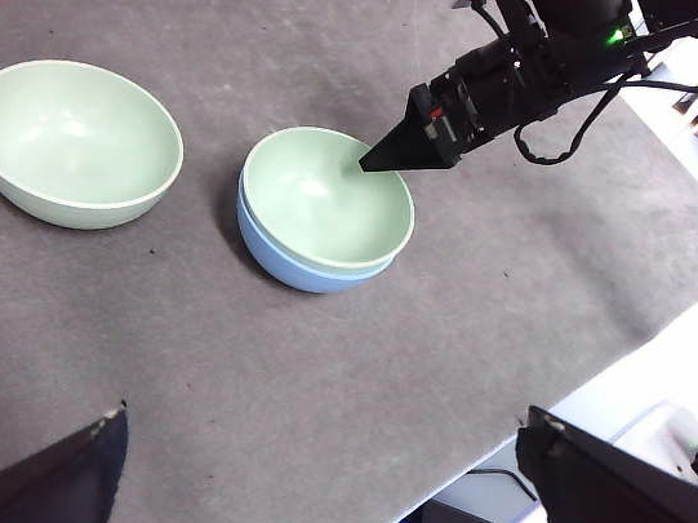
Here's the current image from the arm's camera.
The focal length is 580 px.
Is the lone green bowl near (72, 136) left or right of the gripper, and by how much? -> Left 19.7cm
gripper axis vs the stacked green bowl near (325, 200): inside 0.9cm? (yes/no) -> No
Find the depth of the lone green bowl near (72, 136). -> 45.7cm
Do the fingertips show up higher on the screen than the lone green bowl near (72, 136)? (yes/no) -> No
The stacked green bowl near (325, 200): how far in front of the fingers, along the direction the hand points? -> 40.9cm
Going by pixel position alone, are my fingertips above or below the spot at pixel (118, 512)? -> Above
